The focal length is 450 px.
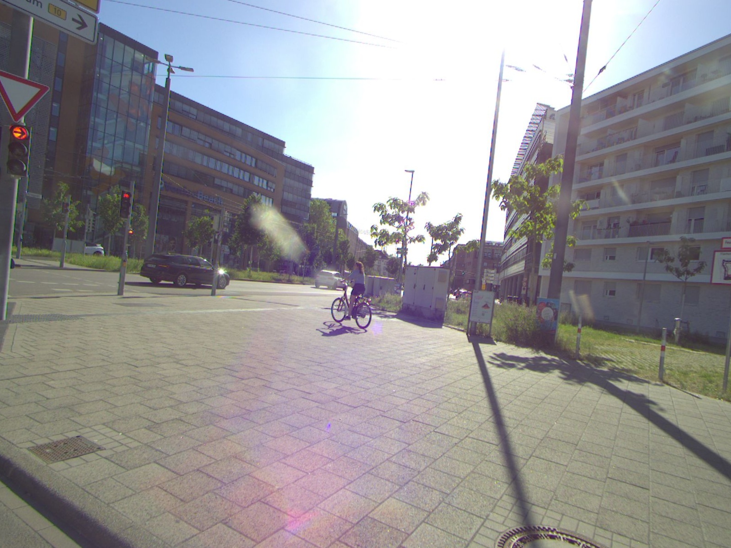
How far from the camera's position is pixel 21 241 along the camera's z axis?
56751 mm

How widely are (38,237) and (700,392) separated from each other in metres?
64.8

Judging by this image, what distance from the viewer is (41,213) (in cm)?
6029

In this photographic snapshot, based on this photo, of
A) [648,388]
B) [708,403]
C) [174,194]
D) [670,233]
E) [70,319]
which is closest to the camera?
[708,403]

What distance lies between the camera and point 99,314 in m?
9.53

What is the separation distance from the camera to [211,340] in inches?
304

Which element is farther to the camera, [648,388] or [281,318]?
[281,318]

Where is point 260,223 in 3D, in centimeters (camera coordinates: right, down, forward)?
(-820, -382, 3581)

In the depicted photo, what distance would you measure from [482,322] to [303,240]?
35.4 m

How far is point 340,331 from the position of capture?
10.7 metres

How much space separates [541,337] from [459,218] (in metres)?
20.3

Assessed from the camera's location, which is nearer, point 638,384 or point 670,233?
point 638,384

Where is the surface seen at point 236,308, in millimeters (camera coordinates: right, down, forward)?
(-3844, 1005, 13626)

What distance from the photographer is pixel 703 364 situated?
481 inches

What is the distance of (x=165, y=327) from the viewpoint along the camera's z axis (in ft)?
28.8

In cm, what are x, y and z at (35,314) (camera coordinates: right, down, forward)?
(-644, 76, 900)

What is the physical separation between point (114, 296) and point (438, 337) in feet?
33.5

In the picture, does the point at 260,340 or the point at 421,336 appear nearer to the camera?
the point at 260,340

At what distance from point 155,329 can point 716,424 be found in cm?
888

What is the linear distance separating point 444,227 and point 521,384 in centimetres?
2641

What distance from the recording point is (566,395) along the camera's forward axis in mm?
6265

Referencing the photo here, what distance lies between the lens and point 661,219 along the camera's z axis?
121 ft

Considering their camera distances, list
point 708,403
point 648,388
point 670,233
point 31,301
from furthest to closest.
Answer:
point 670,233, point 31,301, point 648,388, point 708,403
